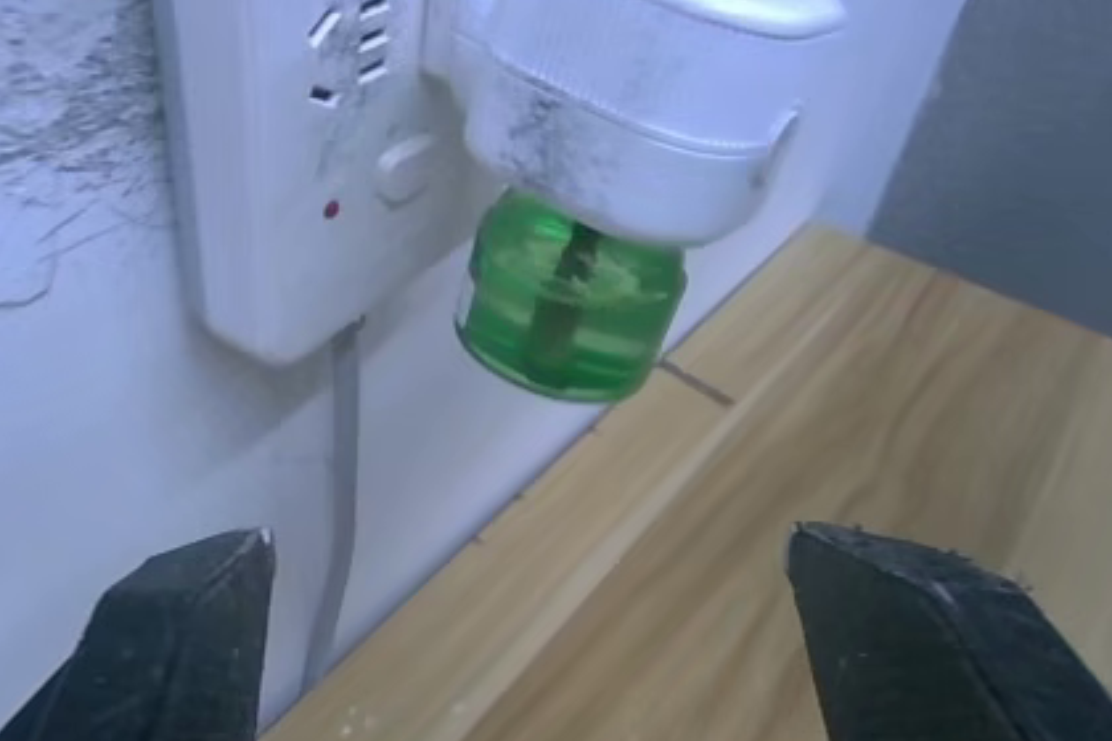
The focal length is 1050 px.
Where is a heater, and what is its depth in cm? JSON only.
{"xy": [647, 54], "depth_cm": 15.3}
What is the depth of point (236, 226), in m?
0.179
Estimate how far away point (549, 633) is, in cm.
39.5
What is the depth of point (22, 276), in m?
0.169
